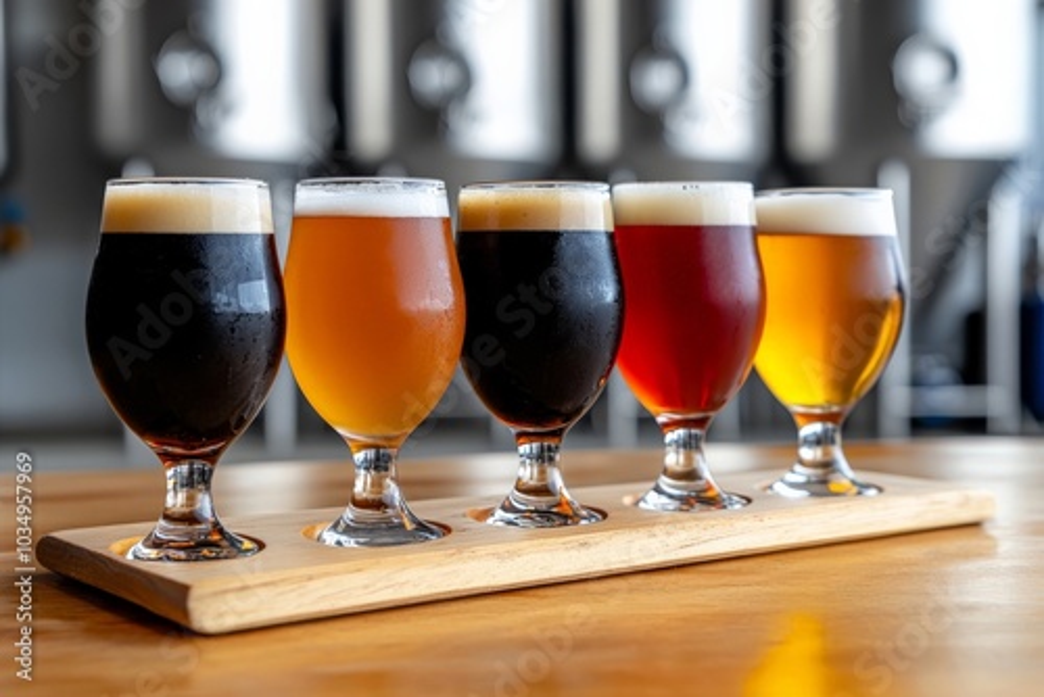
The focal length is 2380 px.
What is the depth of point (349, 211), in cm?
85.0
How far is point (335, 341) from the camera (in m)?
0.85
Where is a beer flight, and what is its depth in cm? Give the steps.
Pixel: (487, 322)
Opposite edges: (92, 341), (900, 309)
Span in the image = √((900 − 92)² + (341 − 309)²) = 809 px
Real span ≈ 30.3 cm
Distance from the camera = focal length × real span / span in the image = 2380 × 30.3 / 809 = 89.1 cm
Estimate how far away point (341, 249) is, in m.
0.85
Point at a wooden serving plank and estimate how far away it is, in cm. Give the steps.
Pixel: (481, 547)
Opposite edges: (46, 564), (990, 506)
Span in the image = √((990 − 46)² + (564 − 506)²) = 946 px
Real span ≈ 32.9 cm
Distance from the camera = focal length × real span / span in the image = 2380 × 32.9 / 946 = 82.8 cm
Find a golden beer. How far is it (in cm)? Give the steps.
Pixel: (372, 332)
Opposite edges: (372, 182), (376, 545)
Span in the image = √((376 − 372)² + (545 − 182)²) = 363 px
Real span ≈ 13.0 cm
Distance from the camera = focal length × real span / span in the image = 2380 × 13.0 / 363 = 85.2 cm
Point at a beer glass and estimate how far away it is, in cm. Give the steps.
Pixel: (186, 337)
Opposite edges: (182, 182), (191, 558)
Span in the image = √((191 − 182)² + (558 − 182)²) = 376 px
Real span ≈ 12.9 cm
Distance from the camera = focal length × real span / span in the image = 2380 × 12.9 / 376 = 81.7 cm
